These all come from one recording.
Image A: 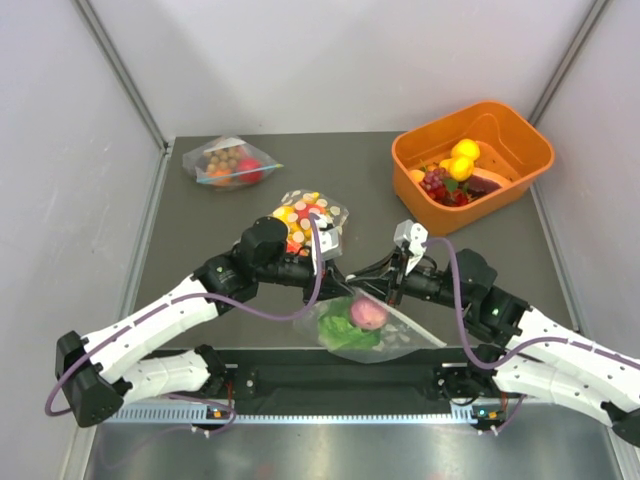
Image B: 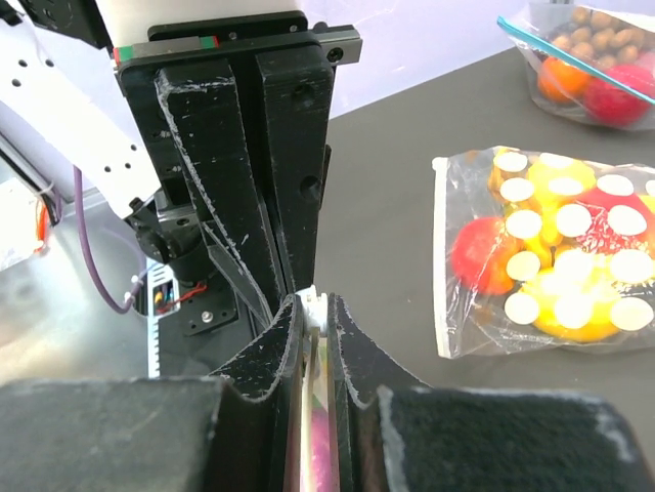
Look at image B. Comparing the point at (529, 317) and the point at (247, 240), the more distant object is the point at (529, 317).
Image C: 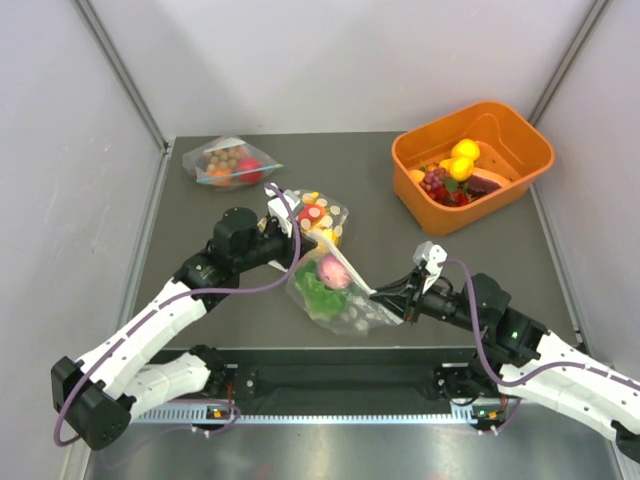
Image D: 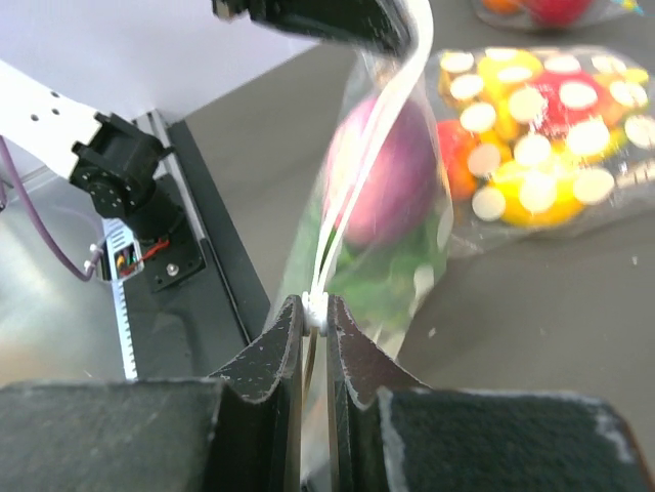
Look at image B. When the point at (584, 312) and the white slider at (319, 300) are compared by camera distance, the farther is the point at (584, 312).
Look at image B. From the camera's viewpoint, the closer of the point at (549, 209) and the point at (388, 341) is the point at (549, 209).
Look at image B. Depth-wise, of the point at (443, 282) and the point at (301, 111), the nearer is the point at (301, 111).
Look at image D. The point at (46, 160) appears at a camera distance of 391 millimetres.
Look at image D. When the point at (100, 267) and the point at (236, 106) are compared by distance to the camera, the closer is the point at (100, 267).
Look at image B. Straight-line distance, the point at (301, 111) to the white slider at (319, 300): 61 millimetres.
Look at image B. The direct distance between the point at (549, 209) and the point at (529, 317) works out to 100 millimetres.
